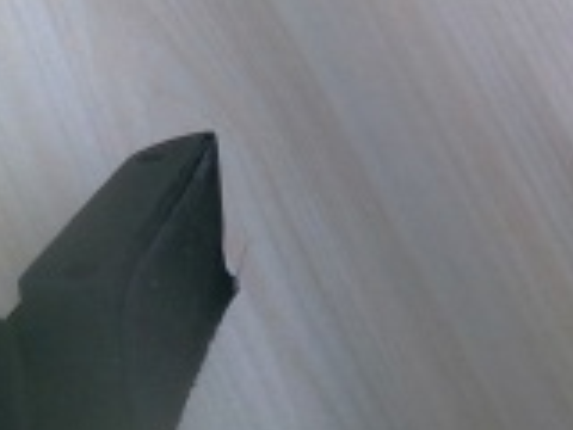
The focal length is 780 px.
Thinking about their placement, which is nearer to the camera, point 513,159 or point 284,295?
point 513,159

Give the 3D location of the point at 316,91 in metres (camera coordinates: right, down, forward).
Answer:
(0.007, -0.029, 0.179)

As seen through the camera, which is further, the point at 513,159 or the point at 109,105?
the point at 109,105

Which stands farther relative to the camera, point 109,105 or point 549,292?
point 109,105

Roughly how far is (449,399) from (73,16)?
0.128 metres

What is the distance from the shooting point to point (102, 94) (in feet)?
0.641

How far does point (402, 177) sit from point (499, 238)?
0.026 metres

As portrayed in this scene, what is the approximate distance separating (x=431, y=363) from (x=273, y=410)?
0.041m

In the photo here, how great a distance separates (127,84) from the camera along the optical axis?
0.193m

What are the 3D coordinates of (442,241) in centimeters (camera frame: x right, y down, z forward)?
(3.6, 0.6, 17.5)

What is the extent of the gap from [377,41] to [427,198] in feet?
0.123

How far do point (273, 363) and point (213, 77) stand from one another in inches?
2.75

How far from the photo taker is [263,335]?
0.193m

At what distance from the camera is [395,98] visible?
0.174 m

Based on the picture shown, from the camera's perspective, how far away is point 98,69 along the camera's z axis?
19.5cm

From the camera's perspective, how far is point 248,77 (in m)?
0.184

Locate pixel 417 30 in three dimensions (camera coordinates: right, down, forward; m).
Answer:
(0.029, -0.041, 0.170)

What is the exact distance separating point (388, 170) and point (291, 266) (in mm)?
33

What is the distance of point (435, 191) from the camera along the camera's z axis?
0.174 m

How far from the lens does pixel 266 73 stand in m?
0.182

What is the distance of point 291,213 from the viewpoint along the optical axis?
185 millimetres
